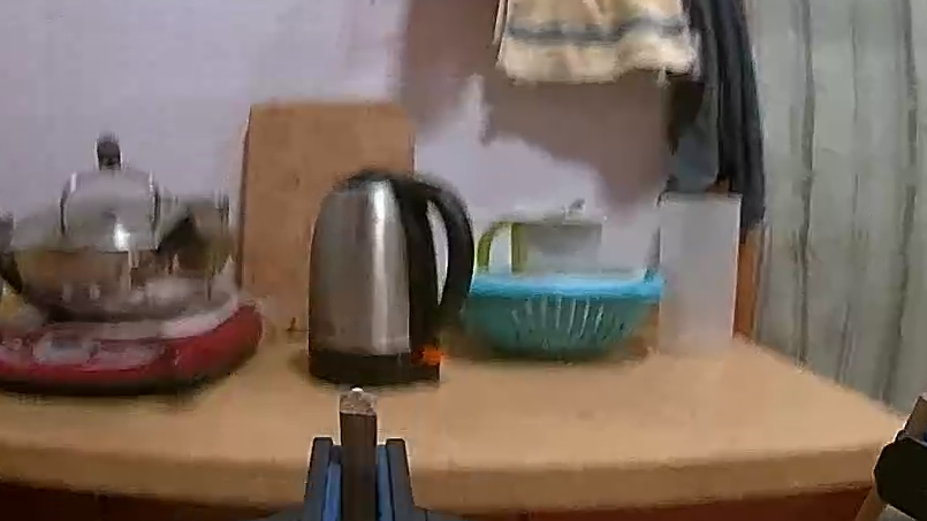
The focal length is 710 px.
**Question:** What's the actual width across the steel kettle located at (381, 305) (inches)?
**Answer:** 6.9 inches

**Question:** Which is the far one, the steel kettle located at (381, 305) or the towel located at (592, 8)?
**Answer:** the towel

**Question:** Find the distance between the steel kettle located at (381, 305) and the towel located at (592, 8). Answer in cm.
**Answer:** 57.5 centimetres

